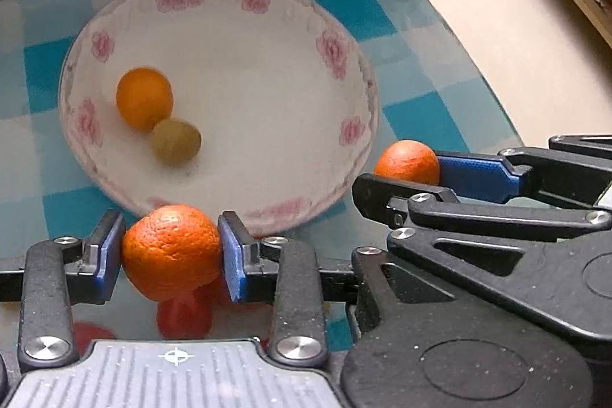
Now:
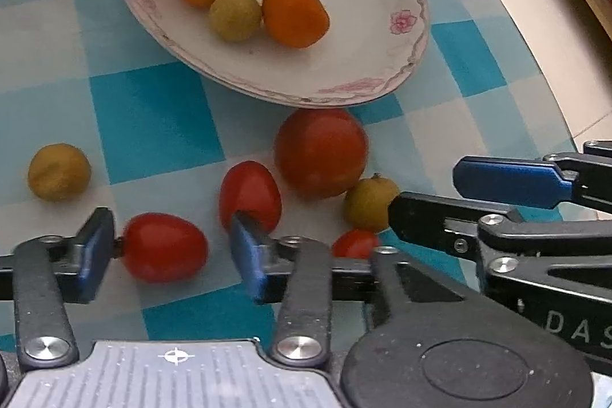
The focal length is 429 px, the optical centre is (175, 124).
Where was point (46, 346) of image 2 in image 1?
on the gripper
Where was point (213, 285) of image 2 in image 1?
hidden
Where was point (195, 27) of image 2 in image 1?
[136, 147]
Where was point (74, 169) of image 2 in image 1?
hidden
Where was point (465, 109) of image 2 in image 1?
hidden
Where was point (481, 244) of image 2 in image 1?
on the gripper
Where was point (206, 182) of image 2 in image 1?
hidden
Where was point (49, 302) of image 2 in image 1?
on the gripper
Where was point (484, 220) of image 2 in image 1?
on the gripper
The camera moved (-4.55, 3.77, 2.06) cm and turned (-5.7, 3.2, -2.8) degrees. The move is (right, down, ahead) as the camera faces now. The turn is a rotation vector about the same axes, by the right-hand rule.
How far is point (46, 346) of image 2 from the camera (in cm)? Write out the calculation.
In image 1: it moves with the camera, so can't triangulate
Depth ≈ 6.0 cm
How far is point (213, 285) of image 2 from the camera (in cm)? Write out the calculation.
In image 1: hidden, so can't triangulate
Depth ≈ 17.6 cm
